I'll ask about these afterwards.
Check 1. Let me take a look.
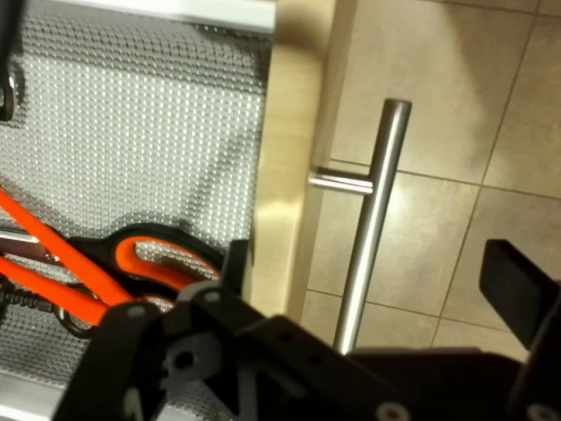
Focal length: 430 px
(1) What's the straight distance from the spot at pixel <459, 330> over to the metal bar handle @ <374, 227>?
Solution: My estimate is 979 mm.
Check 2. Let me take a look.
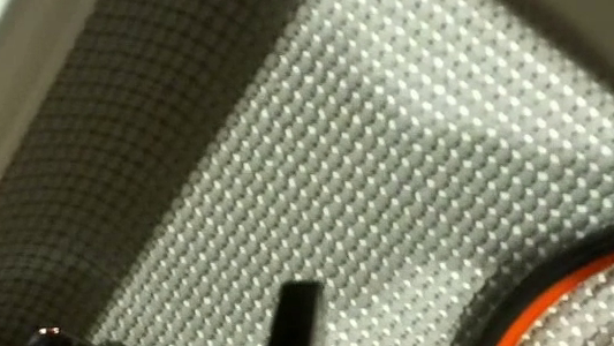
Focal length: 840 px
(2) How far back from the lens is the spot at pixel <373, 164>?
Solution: That's 235 mm.
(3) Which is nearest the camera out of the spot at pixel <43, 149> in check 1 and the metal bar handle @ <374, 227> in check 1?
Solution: The metal bar handle @ <374, 227> in check 1 is in front.
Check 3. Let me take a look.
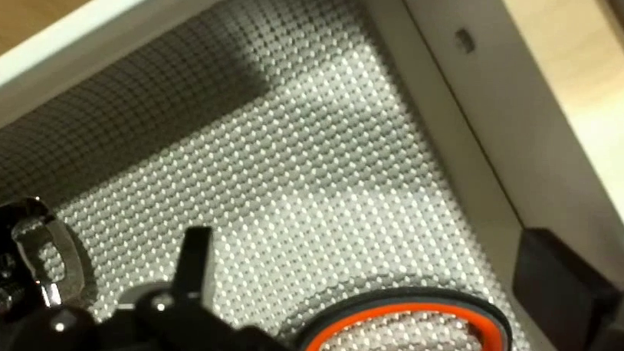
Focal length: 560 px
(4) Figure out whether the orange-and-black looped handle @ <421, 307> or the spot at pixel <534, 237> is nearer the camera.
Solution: I'd say the spot at pixel <534, 237>.
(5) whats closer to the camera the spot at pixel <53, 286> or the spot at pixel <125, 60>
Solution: The spot at pixel <125, 60>, I think.
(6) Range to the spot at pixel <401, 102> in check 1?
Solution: The camera is 174 mm from the spot at pixel <401, 102> in check 1.
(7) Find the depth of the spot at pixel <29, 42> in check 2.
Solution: Maybe 202 mm.
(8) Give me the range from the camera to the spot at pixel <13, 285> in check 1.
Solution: It's roughly 320 mm from the lens.
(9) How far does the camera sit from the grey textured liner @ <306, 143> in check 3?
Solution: The grey textured liner @ <306, 143> in check 3 sits about 244 mm away.
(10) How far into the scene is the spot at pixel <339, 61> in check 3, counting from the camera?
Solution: Approximately 243 mm.
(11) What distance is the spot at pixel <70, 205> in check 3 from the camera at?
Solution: It's about 248 mm away.
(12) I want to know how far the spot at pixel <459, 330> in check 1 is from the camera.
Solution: Depth: 1045 mm.
